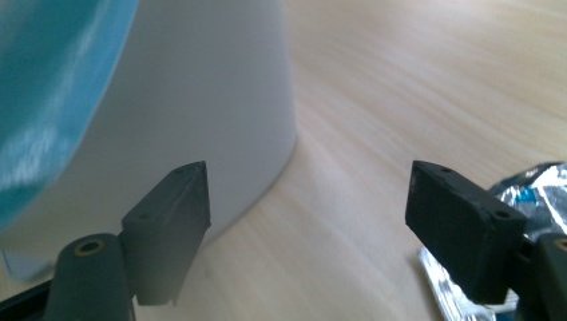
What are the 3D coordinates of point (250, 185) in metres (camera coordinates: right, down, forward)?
(-0.021, 0.017, 0.192)

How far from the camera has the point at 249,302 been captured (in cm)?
17.3

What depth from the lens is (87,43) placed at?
63 millimetres

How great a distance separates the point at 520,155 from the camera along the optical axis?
19.9 centimetres

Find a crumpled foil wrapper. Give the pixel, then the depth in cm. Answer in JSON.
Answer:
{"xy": [535, 194], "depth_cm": 16.9}

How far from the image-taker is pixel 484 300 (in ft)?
0.236

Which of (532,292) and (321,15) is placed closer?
(532,292)

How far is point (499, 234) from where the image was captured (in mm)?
67

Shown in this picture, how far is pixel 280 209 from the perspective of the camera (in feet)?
0.666

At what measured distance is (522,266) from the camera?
0.215 ft

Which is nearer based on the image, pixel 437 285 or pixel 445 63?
pixel 437 285

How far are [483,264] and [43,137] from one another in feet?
0.357

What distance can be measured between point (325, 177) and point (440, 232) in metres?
0.129

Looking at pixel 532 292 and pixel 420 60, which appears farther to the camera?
pixel 420 60

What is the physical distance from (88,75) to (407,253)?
0.179 metres

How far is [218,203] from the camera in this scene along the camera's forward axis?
0.179 meters

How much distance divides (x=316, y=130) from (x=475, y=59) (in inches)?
6.18

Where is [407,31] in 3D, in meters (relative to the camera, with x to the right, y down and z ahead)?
(0.123, -0.128, 0.287)
